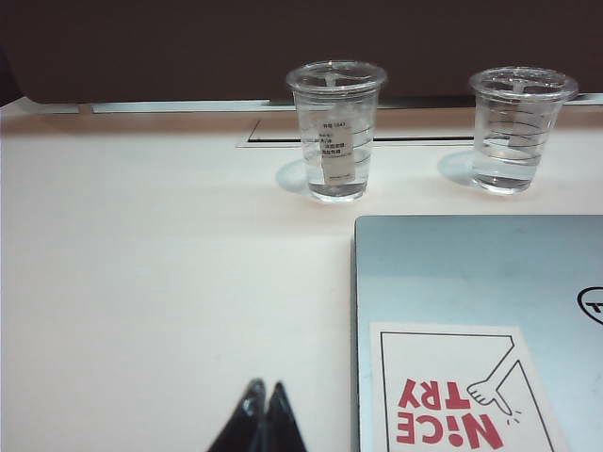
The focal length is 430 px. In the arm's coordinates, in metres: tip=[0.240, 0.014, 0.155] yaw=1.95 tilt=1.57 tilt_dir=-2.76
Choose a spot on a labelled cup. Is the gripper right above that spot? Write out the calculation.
Labelled cup: pixel (335, 93)
Where the gripper would land: below the image
Gap right in the image: about 0.028 m
Gap up in the image: about 0.322 m
Image right, in the arm's axes = (cos(yaw), sin(yaw)) = (cos(1.95), sin(1.95)) = (-0.370, 0.929)
Image up, in the arm's axes = (-sin(yaw), cos(yaw)) = (-0.929, -0.370)
Move = gap right * image right + gap up * image up = 0.028 * (-0.370, 0.929) + 0.322 * (-0.929, -0.370) = (-0.309, -0.093) m
Target = tip + move = (0.240, 0.014) + (-0.309, -0.093) = (-0.069, -0.079) m
Distance to move = sqrt((-0.309)^2 + (-0.093)^2) = 0.323 m
Lined up (within 0.02 m)? 0.323 >= 0.02, so no
